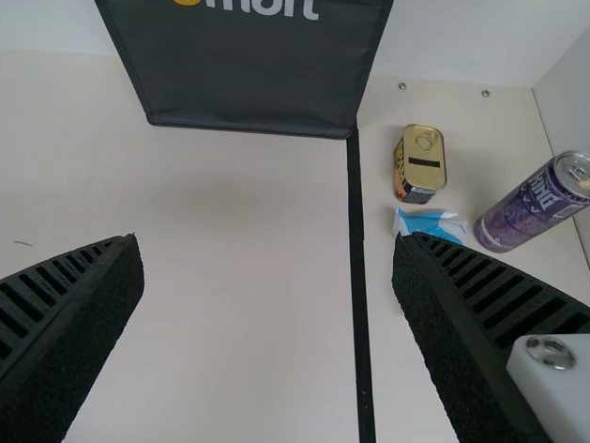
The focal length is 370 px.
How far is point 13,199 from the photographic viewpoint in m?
0.462

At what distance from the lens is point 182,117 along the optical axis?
51.6 cm

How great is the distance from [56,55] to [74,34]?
0.174ft

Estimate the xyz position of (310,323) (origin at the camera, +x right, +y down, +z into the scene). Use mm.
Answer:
(18, 117, 424)

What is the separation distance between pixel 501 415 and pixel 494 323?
0.023 m

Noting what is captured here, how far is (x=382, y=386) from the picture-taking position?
0.401 m

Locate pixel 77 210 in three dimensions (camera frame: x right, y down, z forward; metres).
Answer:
(-0.275, -0.014, 0.461)

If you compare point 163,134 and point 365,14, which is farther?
point 163,134

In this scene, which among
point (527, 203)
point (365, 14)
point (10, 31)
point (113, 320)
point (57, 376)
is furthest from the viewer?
point (10, 31)

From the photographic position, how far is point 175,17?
14.73 inches

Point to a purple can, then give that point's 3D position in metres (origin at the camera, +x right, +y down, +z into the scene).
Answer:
(536, 205), at (0.252, -0.017, 0.382)

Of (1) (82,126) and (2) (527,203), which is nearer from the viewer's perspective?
(2) (527,203)

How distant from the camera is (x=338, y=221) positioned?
482 mm

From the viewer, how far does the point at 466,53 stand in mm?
559

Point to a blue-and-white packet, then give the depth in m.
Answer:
[434,224], 0.438 m

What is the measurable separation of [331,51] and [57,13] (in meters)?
0.407

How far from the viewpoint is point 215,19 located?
1.230 feet

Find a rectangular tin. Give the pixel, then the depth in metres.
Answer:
(423,163), 0.473 metres

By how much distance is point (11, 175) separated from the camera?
0.475m

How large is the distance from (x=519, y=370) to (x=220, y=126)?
0.511m
